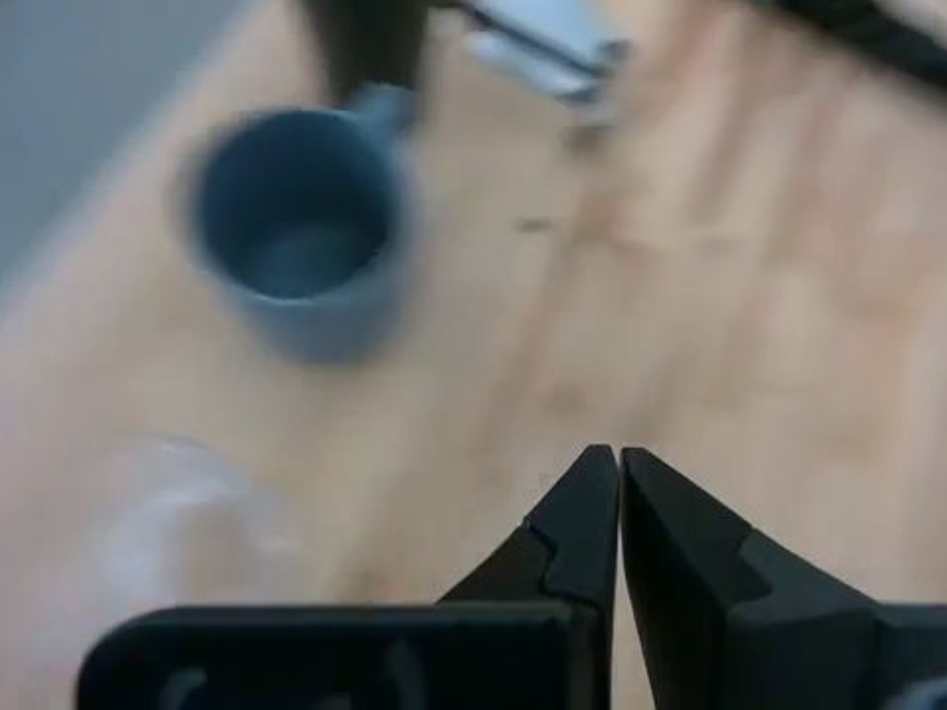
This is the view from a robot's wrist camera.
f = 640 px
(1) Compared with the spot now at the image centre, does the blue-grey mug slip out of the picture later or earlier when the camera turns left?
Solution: later
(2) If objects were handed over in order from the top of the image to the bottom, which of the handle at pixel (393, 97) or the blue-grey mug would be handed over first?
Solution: the handle
